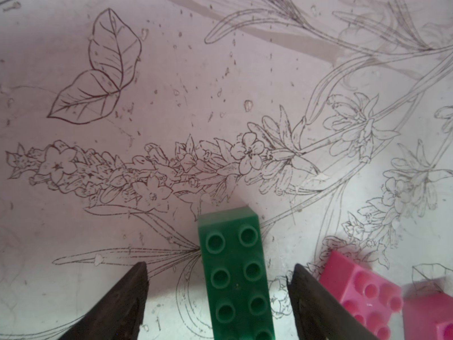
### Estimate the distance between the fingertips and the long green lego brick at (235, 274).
About 0.007 m.

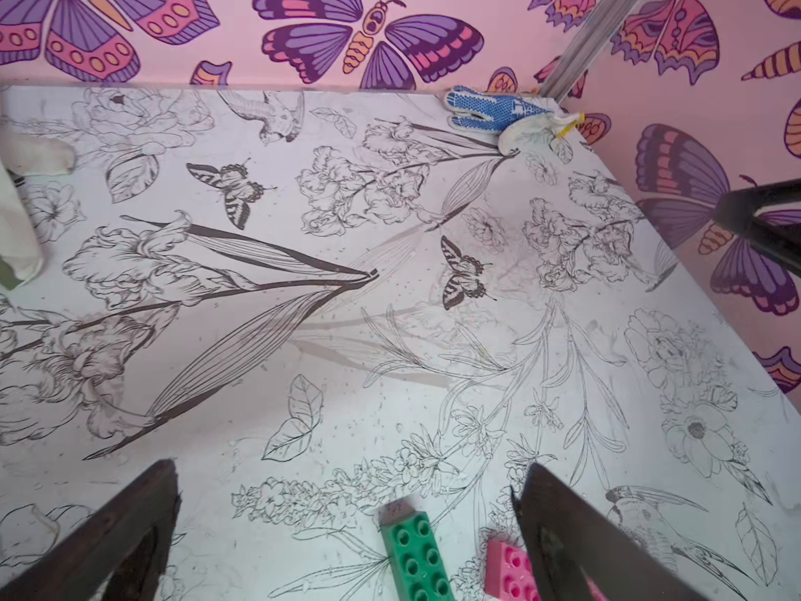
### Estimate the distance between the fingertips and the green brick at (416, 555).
About 0.193 m.

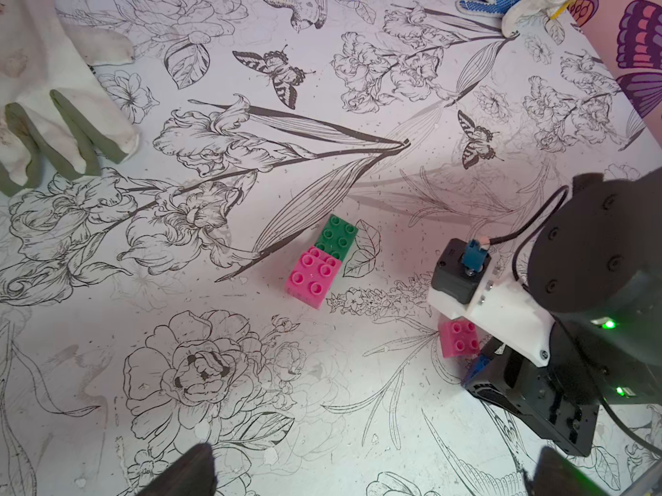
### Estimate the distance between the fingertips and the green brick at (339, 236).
About 0.241 m.

